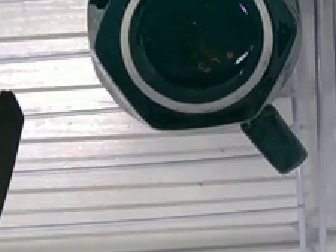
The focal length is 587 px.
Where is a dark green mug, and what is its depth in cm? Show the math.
Pixel: (196, 46)
Opposite edges: (92, 49), (298, 45)
Size in the image = √((298 − 92)² + (49 − 45)²) = 206 px
Physical size ≈ 6.5 cm
Distance from the camera = focal length × physical size / size in the image = 587 × 6.5 / 206 = 18.5 cm
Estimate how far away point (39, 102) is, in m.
0.320
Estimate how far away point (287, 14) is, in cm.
18.2
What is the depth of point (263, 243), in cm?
33.6
